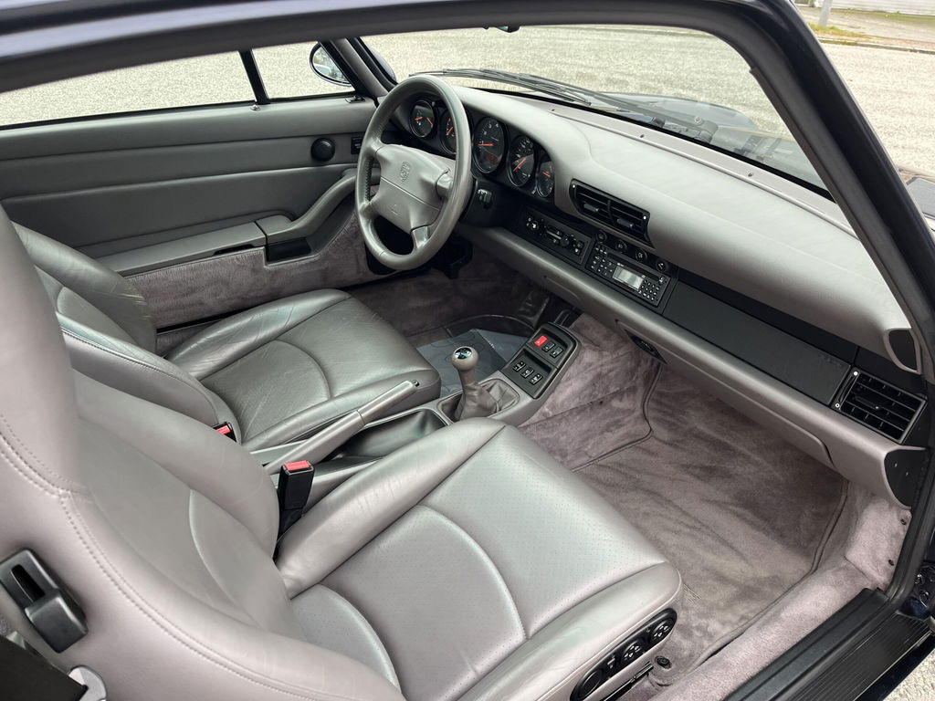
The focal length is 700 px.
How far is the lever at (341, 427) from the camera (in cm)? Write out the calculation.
Opposite edges: (271, 475), (419, 384)
Actual size ~ 29.3 cm
Size in the image = sqrt((419 - 271)**2 + (475 - 384)**2) = 174 px
Depth = focal length * actual size / size in the image = 700 * 29.3 / 174 = 117.9 cm
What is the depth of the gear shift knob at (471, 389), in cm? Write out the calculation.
Opposite edges: (470, 346), (474, 417)
Actual size ~ 13.0 cm
Size in the image = sqrt((474 - 470)**2 + (417 - 346)**2) = 71 px
Depth = focal length * actual size / size in the image = 700 * 13.0 / 71 = 128.2 cm
